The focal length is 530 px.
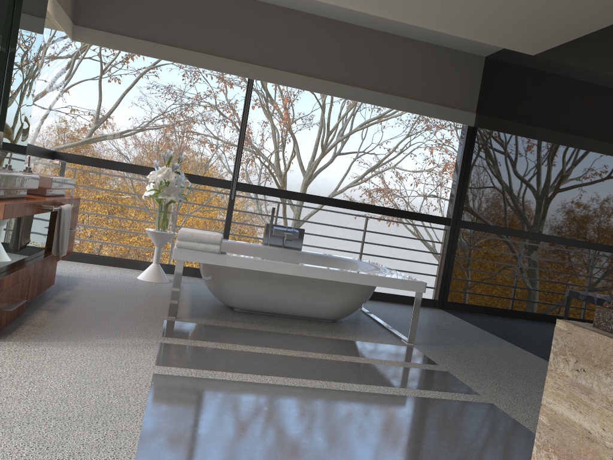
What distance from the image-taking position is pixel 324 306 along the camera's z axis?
4334 millimetres

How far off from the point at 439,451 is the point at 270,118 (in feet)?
51.2

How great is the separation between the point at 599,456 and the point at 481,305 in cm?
403

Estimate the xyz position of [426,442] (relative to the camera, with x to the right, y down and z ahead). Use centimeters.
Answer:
(53, 96, 233)

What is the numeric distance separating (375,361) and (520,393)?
0.92 metres

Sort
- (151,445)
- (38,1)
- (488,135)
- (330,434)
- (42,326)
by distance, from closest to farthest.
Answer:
(151,445) < (330,434) < (42,326) < (38,1) < (488,135)

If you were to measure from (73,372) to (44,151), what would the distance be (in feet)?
10.3

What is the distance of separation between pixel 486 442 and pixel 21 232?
9.20 feet

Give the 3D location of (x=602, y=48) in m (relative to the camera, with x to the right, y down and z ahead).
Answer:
(2.42, -1.44, 4.34)

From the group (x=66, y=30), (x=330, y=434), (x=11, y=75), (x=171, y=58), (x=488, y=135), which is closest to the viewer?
(x=330, y=434)

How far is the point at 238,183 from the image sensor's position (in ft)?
18.7

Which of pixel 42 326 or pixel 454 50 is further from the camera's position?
pixel 454 50

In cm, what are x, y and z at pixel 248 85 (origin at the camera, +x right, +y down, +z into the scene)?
(-62, -148, 564)

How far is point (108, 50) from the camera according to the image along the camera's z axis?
7.63 meters

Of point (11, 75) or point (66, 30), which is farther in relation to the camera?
point (66, 30)

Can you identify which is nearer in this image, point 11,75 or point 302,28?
point 11,75

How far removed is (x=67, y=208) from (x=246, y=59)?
2.74 m

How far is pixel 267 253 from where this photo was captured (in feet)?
16.5

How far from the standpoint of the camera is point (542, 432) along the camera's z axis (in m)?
1.81

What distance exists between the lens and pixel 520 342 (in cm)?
478

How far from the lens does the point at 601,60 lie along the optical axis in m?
4.32

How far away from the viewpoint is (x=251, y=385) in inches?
106

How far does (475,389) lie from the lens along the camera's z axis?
327cm
